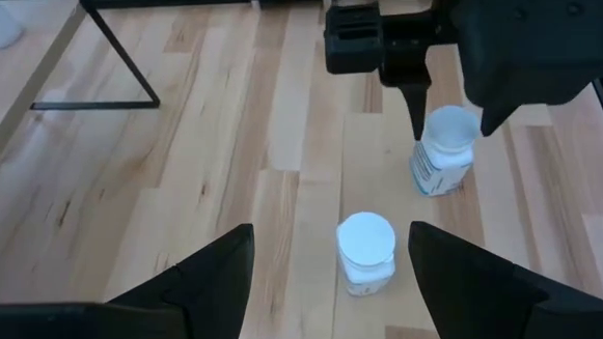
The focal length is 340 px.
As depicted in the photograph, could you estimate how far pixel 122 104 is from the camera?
0.443 metres

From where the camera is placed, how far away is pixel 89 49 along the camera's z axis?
51.2 centimetres

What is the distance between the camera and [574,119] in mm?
363

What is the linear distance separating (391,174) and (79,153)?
37.3 cm

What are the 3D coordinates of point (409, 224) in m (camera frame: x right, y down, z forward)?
(0.104, 0.053, 0.322)

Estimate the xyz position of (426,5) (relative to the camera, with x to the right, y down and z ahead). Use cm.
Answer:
(17.7, -23.4, 48.4)

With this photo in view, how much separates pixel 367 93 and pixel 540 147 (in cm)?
19.2

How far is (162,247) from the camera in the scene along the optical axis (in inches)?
13.21

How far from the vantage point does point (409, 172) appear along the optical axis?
35.0cm

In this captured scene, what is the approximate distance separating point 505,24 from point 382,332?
239 millimetres

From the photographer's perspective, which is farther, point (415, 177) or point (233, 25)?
point (233, 25)

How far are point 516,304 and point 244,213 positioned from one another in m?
0.303

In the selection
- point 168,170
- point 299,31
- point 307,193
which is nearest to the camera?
point 307,193

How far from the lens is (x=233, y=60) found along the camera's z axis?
466 millimetres

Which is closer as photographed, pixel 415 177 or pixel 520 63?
pixel 520 63

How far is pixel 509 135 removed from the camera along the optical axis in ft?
1.185

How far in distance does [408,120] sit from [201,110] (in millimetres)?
251

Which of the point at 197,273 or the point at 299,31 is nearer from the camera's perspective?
the point at 197,273

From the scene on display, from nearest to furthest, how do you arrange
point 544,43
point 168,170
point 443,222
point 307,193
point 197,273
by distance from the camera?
point 197,273 → point 544,43 → point 443,222 → point 307,193 → point 168,170

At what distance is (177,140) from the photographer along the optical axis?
404mm

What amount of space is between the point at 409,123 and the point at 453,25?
0.204 meters

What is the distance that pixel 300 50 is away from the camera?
1.519ft

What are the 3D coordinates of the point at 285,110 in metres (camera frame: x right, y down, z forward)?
(-0.019, -0.071, 0.410)
